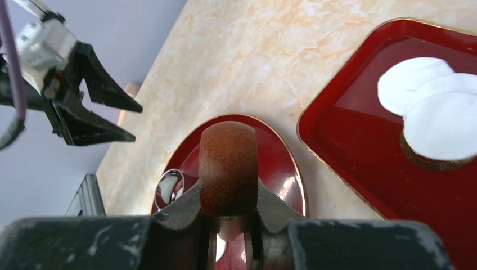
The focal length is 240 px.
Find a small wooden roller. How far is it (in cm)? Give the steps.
Location: (229, 150)
Endpoints: (199, 181), (257, 181)
Apparent size = 257 - 199 = 58 px
Physical size ≈ 1.7 cm
Depth = focal length · physical size / apparent size = 240 · 1.7 / 58 = 7.0 cm
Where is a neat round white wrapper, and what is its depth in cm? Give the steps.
Location: (441, 118)
Endpoints: (440, 93), (440, 160)
Apparent size = 160 - 93 = 67 px
Physical size ≈ 6.1 cm
Depth = focal length · physical size / apparent size = 240 · 6.1 / 67 = 21.9 cm
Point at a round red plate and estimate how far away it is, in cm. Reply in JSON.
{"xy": [279, 172], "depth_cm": 31.0}
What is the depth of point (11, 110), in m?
0.64
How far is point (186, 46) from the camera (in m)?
0.61
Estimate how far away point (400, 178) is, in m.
0.22
